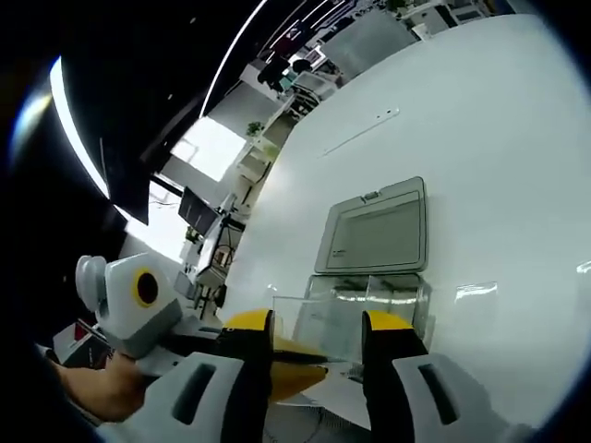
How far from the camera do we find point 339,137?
0.549 metres

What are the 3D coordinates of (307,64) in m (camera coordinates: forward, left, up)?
(1.708, 0.041, 1.883)

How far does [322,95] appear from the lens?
2011 millimetres

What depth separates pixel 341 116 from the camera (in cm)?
63.7

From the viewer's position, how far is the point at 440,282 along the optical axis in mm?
171

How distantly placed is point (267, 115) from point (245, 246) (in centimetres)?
548.3

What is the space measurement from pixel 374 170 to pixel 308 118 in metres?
0.869

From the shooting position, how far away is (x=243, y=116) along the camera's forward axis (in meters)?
4.648

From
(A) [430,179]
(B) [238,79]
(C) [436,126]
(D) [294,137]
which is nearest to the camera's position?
(A) [430,179]

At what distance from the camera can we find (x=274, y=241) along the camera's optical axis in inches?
21.34

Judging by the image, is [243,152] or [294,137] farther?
[243,152]

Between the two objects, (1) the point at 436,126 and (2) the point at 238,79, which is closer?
(1) the point at 436,126

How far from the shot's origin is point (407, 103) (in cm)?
35.8

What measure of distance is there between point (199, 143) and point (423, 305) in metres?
5.302

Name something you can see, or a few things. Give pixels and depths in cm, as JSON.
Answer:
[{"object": "fixture", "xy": [392, 291], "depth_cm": 21.2}, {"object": "divider", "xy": [315, 325], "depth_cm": 25.3}]

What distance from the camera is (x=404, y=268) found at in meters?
0.186

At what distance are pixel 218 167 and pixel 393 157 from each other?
483.3 centimetres

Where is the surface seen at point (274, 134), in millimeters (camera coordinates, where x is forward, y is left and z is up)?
(3697, 763, 1882)
